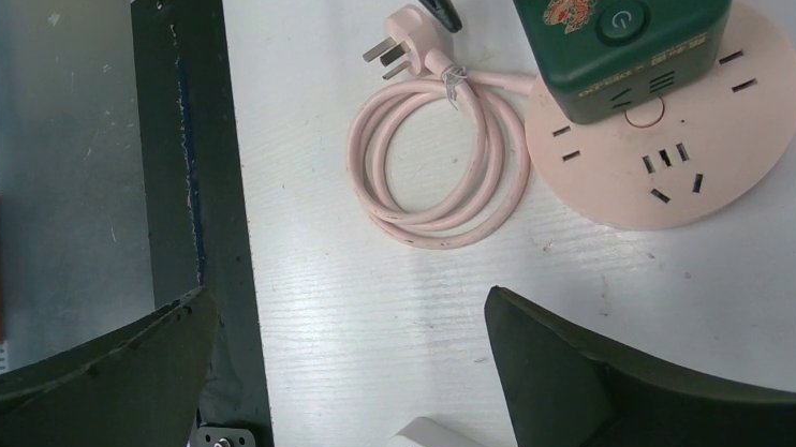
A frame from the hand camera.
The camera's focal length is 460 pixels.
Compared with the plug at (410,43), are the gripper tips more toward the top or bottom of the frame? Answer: bottom
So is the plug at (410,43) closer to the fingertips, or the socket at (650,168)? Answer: the socket
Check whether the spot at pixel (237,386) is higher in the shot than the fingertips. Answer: no
